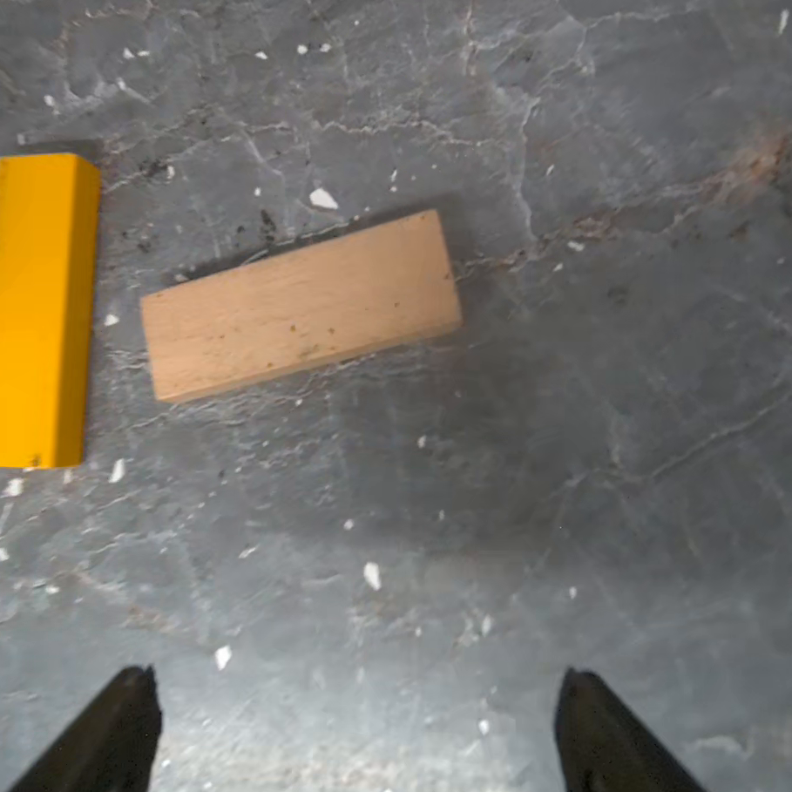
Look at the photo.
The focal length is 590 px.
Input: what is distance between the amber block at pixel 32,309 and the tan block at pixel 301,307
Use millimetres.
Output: It comes to 85 millimeters.
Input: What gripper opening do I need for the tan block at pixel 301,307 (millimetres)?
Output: Approximately 32 millimeters.
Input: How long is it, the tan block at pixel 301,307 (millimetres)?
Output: I'd guess 92 millimeters.
